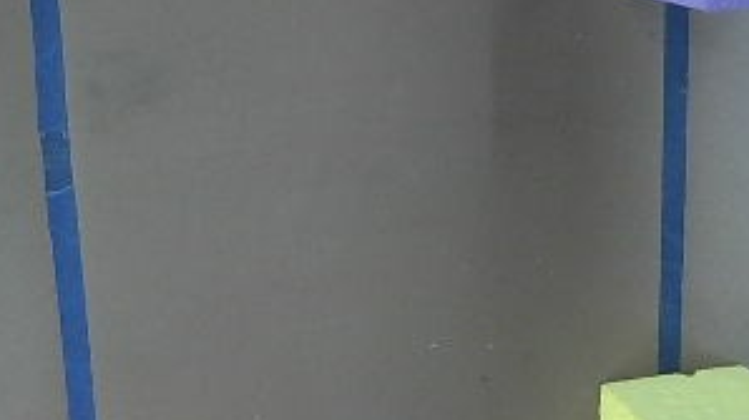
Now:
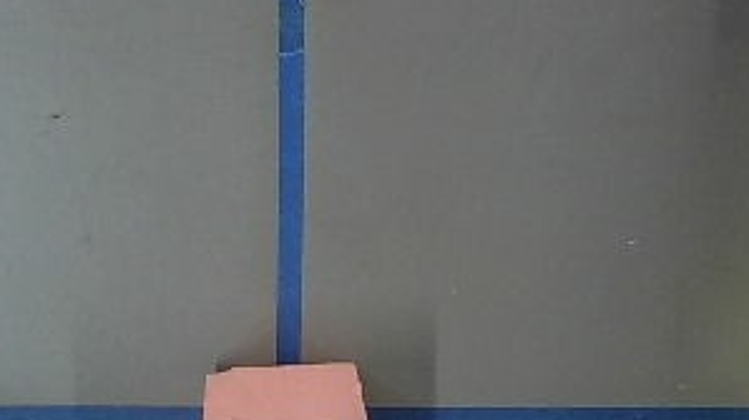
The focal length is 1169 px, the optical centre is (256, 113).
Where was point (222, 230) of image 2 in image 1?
[3, 386]
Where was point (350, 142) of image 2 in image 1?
[133, 277]
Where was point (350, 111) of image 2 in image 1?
[130, 245]
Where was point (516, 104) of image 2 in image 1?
[302, 219]
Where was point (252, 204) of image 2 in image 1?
[34, 355]
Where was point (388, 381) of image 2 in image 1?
out of view
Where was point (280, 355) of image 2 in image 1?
out of view
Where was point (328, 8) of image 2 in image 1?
[94, 140]
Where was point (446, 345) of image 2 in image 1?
out of view
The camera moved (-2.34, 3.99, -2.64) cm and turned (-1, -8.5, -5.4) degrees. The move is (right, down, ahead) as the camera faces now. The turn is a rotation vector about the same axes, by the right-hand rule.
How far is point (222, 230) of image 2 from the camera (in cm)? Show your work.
Match in image 1: (3, 386)
Lens distortion: small
With the camera's turn undone = (3, 386) rotated by (1, 8.5, 5.4) degrees = (158, 343)
Shift in y = 343 - 230 = 113 px
Pixels from centre = 343 - 113 = 230 px
Depth = (focal length * move down - pixels from centre * move ahead) / shift = (1169 * 3.99 - 230 * (-2.64)) / 113 = (4664.31 - (-607.2)) / 113 = 5271.51 / 113 = 46.7 cm
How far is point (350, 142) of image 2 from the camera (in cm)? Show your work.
Match in image 1: (133, 277)
Lens distortion: small
With the camera's turn undone = (133, 277) rotated by (1, 8.5, 5.4) degrees = (293, 251)
Shift in y = 251 - 142 = 109 px
Pixels from centre = 251 - 113 = 138 px
Depth = (focal length * move down - pixels from centre * move ahead) / shift = (1169 * 3.99 - 138 * (-2.64)) / 109 = (4664.31 - (-364.32)) / 109 = 5028.63 / 109 = 46.1 cm
